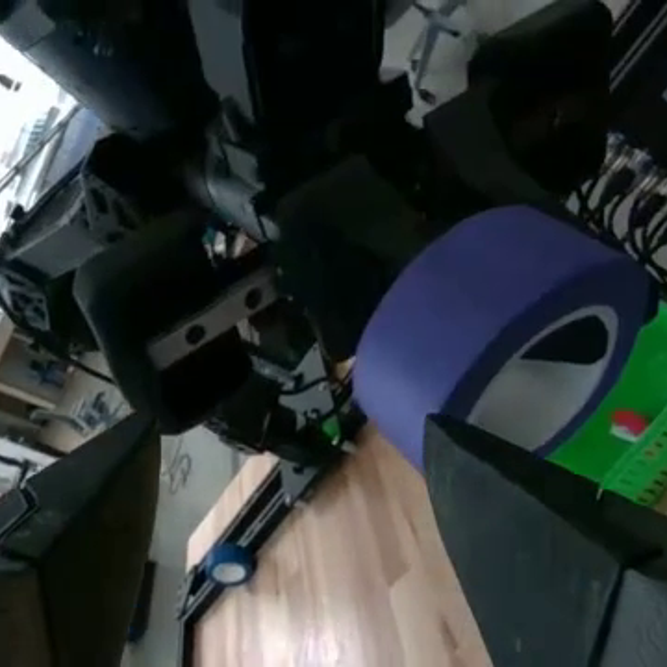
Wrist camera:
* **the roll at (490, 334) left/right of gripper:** right
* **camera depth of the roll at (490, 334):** 102 mm
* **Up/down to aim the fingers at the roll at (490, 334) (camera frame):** up
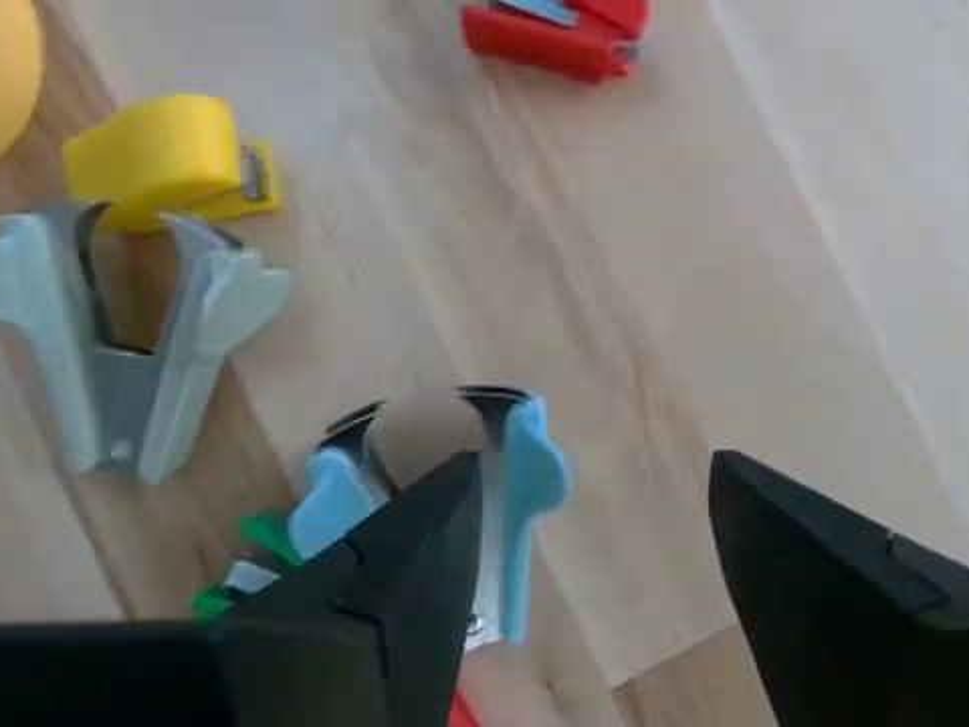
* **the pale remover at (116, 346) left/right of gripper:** left
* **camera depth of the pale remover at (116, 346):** 130 mm
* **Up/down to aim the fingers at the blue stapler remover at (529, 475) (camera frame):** down
